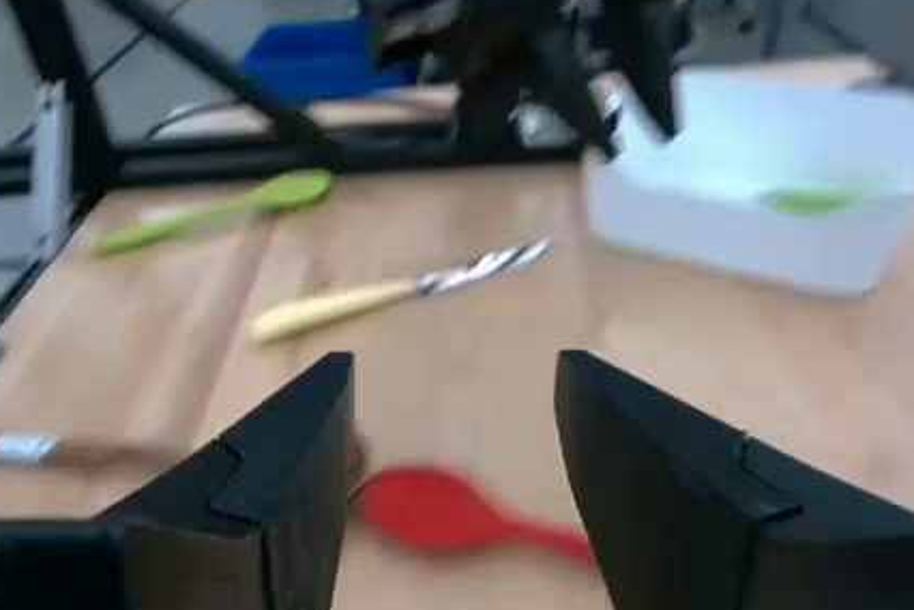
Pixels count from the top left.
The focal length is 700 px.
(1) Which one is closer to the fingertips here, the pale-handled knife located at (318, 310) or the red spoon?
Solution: the red spoon
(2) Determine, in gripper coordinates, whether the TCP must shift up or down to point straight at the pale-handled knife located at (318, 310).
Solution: down
